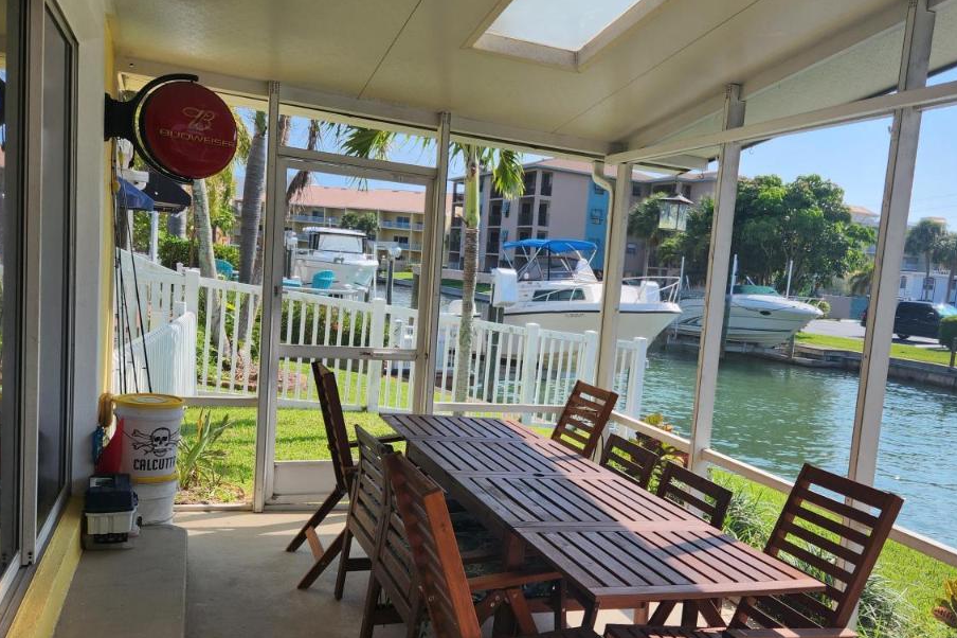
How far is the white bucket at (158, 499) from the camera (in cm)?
418.0
